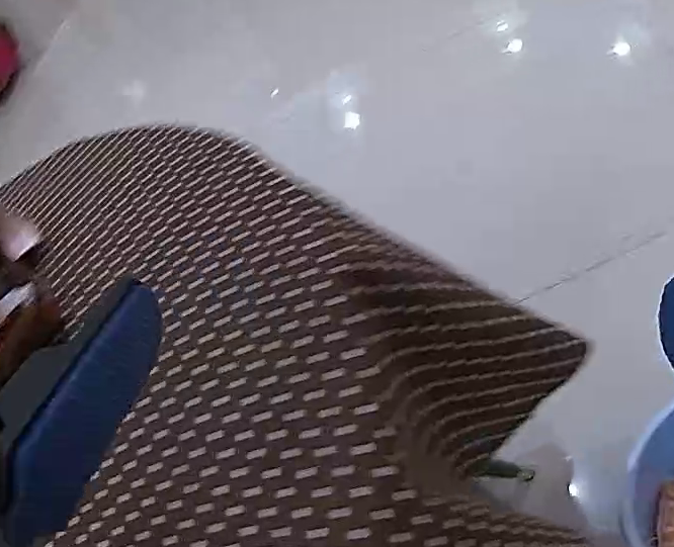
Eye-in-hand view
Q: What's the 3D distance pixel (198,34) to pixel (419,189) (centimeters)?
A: I get 138.9 cm.
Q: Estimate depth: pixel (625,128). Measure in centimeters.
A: 115.9 cm, roughly.
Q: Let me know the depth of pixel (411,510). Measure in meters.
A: The camera is 0.232 m from pixel (411,510).
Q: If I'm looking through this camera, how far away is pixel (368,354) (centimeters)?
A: Approximately 27.3 cm.
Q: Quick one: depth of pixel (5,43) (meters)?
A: Approximately 2.909 m.
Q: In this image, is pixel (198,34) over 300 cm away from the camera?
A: no
